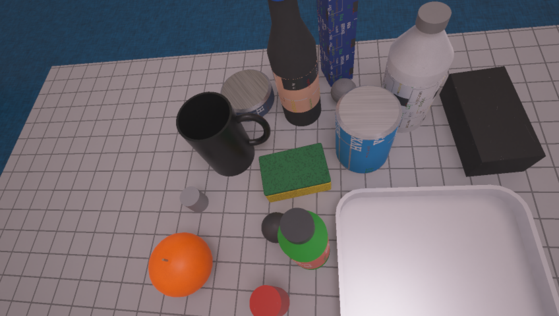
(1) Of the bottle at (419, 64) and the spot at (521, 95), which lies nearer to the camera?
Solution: the bottle at (419, 64)
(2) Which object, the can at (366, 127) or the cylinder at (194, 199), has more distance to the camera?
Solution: the cylinder
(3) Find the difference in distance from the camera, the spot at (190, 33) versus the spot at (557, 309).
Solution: around 1.536 m
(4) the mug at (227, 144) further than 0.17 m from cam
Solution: yes
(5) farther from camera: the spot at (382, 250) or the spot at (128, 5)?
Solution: the spot at (128, 5)
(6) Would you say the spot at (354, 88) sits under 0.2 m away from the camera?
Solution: no
